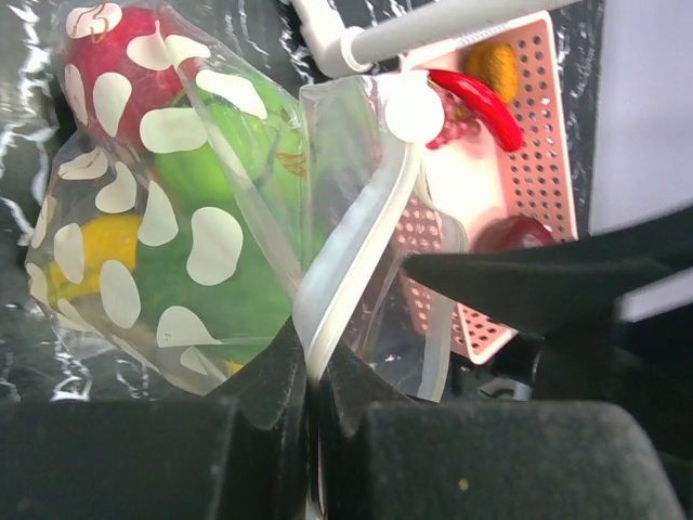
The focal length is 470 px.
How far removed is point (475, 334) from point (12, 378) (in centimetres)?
40.1

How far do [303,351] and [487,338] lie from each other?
16.21 inches

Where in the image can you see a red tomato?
[113, 65]

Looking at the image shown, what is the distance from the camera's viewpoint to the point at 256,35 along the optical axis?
369 millimetres

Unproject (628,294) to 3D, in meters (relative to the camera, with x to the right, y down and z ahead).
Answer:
(0.107, 0.013, 0.183)

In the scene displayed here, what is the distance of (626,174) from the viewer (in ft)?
2.443

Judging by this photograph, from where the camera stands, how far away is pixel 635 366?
180 millimetres

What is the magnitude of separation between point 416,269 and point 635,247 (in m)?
0.087

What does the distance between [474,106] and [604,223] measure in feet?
1.441

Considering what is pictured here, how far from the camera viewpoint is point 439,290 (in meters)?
0.228

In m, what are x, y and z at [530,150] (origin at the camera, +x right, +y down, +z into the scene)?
(0.205, -0.123, 0.536)

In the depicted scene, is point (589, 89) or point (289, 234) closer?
point (289, 234)

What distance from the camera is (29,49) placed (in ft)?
0.913

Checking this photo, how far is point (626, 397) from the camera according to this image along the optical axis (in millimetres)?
174

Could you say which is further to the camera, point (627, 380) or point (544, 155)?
point (544, 155)

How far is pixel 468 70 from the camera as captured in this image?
503 mm

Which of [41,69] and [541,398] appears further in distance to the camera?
[41,69]

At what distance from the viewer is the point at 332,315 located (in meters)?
0.105

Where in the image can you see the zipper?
(362, 233)

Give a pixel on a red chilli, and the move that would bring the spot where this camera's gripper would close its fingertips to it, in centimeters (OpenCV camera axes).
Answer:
(475,98), offset (13.5, -17.5, 30.9)
